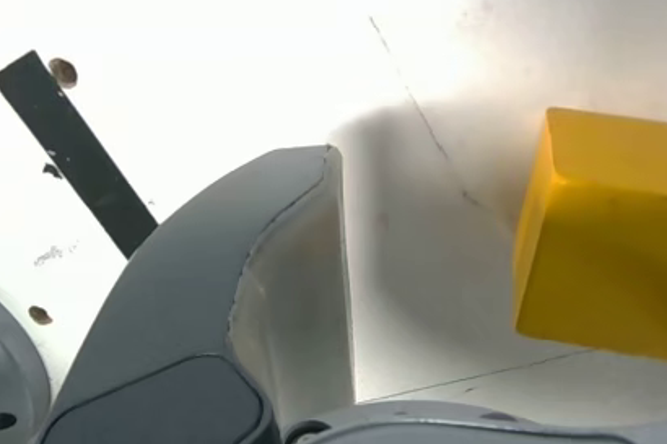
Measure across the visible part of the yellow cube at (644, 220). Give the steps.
True span ≈ 5.5 cm
Opposite edges: (621, 354), (662, 122)
Span in the image = √((662 − 621)² + (354 − 122)²) = 236 px
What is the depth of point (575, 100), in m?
0.154
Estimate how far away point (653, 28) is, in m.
0.142
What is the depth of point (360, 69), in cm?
16.2
